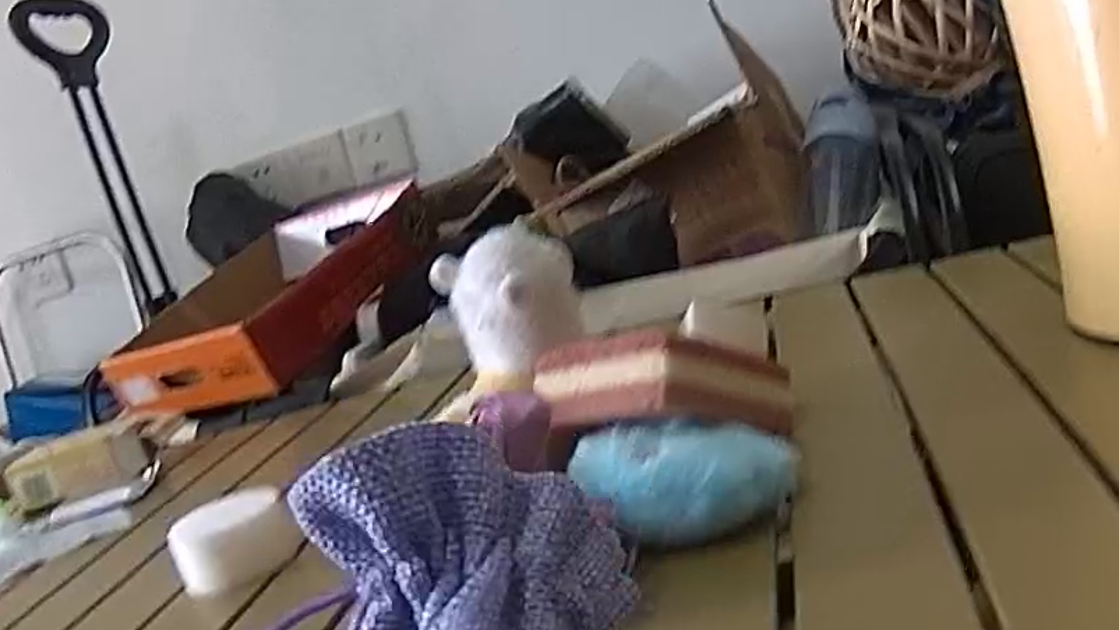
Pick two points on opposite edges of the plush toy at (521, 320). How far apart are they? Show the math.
True size ≈ 5.6 cm
Opposite edges: (456, 324), (581, 318)
Size in pixels = sqrt((581 - 456)^2 + (324 - 318)^2) = 125 px
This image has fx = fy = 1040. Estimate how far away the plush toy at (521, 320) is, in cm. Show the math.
Depth = focal length * true size / size in pixels = 1040 * 5.6 / 125 = 46.6 cm
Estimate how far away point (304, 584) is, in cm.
46.6
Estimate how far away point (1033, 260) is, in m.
0.618
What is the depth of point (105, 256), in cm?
150.0
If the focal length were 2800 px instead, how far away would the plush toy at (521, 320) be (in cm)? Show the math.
Depth = focal length * true size / size in pixels = 2800 * 5.6 / 125 = 125.4 cm
